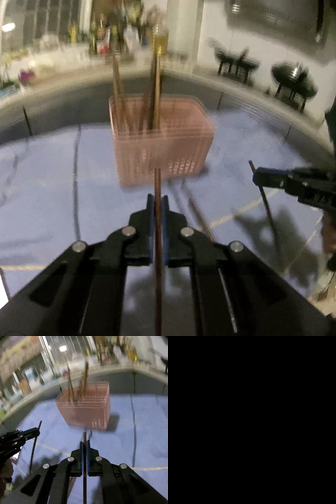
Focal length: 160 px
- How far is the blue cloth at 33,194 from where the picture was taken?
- Roughly 20.2 centimeters.
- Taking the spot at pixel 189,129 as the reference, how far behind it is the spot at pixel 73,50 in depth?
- Close to 40.0 centimeters.
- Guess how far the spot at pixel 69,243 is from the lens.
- About 16.9 centimeters from the camera.
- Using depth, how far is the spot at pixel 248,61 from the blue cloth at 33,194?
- Around 104.7 centimeters, point to point.
